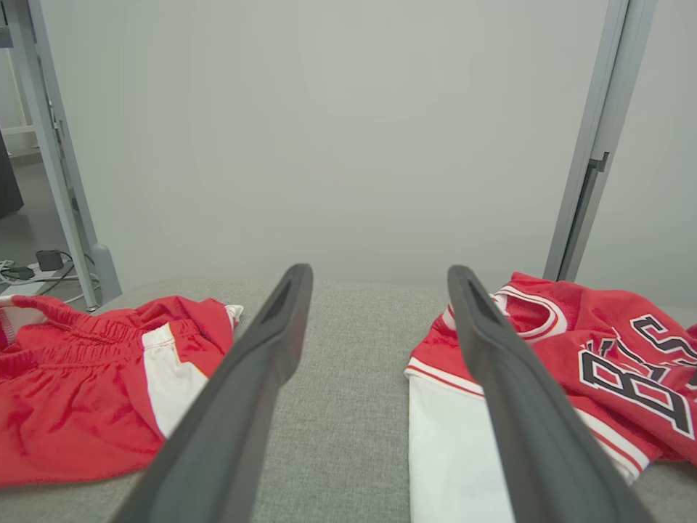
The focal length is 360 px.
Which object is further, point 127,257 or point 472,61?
point 127,257

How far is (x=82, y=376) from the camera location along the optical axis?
0.268m

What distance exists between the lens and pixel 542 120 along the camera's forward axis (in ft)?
1.816

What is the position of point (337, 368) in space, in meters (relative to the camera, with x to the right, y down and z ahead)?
(-0.008, 0.087, 0.294)

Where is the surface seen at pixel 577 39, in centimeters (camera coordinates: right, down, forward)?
(35.4, -34.6, 49.5)

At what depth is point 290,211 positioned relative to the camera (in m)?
0.719

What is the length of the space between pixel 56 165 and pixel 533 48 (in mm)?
1057

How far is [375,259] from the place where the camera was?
2.380ft

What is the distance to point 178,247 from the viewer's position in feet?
2.660

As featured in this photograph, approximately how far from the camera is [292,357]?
0.087m

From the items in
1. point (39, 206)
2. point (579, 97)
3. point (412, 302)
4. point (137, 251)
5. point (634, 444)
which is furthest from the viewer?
point (39, 206)

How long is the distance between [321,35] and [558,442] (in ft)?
2.171

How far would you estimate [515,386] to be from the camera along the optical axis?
65 mm

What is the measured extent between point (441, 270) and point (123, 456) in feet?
1.917

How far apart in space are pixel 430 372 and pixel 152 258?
0.760 meters

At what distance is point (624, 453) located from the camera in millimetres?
191

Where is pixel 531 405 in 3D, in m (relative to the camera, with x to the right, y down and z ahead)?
(0.033, 0.026, 0.061)

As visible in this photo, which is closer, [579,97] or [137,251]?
[579,97]

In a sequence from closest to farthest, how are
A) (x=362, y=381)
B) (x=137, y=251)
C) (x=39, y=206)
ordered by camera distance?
(x=362, y=381), (x=137, y=251), (x=39, y=206)

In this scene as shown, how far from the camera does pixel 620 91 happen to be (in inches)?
20.15

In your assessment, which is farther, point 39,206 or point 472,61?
point 39,206

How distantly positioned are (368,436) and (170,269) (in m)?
0.735

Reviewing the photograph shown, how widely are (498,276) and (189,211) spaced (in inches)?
25.30
